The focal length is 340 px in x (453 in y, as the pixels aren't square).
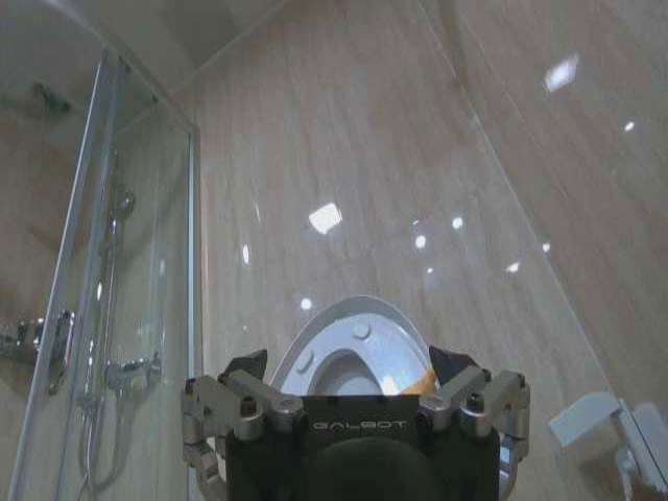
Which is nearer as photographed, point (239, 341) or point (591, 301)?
point (591, 301)

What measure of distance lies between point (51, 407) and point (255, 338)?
0.524m

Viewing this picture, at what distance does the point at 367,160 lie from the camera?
1.159 metres

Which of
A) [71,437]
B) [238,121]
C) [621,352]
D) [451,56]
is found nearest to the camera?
[621,352]

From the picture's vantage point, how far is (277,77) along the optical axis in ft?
4.928

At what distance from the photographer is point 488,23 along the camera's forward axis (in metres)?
0.745

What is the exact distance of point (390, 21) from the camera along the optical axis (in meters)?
1.330

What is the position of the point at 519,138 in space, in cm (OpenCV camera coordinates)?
(41.4, -20.8, 78.1)

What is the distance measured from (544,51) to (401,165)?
0.553 metres

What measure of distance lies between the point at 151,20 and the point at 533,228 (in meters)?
1.710

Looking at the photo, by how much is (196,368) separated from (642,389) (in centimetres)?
115.7

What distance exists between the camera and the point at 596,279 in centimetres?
62.7

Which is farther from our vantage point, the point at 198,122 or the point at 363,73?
the point at 198,122

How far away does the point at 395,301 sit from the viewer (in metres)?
0.942

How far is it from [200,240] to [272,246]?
1.195ft

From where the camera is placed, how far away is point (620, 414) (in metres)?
0.603

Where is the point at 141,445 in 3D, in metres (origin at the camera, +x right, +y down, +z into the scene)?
(-0.540, 0.381, 0.905)

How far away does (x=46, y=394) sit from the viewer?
0.738 metres

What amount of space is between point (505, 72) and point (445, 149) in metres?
0.313

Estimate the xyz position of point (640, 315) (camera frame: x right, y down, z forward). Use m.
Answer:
(0.476, 0.069, 0.534)

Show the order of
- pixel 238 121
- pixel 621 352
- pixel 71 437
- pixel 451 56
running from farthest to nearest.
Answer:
pixel 238 121, pixel 451 56, pixel 71 437, pixel 621 352

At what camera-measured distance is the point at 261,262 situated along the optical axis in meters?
1.207
